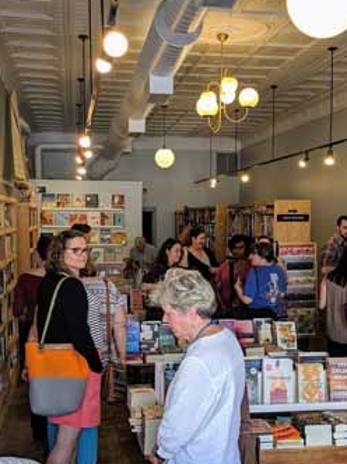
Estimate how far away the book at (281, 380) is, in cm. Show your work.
Edges: (278, 356), (278, 404)
Actual size ≈ 26.5 cm
Size in the image = 404 − 356 = 48 px
Focal length ≈ 630 px
Depth = focal length × actual size / size in the image = 630 × 26.5 / 48 = 347.8 cm
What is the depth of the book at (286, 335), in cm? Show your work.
Edges: (285, 320), (285, 351)
Actual size ≈ 21.8 cm
Size in the image = 351 − 320 = 31 px
Depth = focal length × actual size / size in the image = 630 × 21.8 / 31 = 443.0 cm
